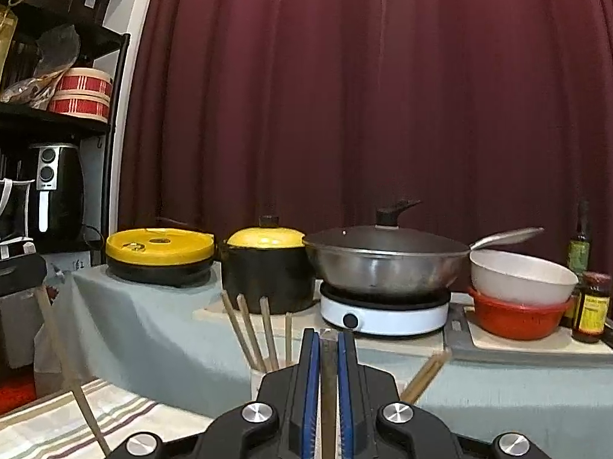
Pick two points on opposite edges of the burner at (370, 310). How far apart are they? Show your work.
Actual size ≈ 23.6 cm
Edges: (321, 307), (447, 315)
Size in pixels = sqrt((447 - 321)^2 + (315 - 307)^2) = 126 px
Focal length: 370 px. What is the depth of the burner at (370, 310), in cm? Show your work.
Depth = focal length * actual size / size in pixels = 370 * 23.6 / 126 = 69.3 cm
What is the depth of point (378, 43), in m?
0.976
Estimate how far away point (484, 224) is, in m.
0.983
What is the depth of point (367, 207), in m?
1.083
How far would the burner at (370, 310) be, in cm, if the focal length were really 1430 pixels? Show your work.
Depth = focal length * actual size / size in pixels = 1430 * 23.6 / 126 = 267.8 cm
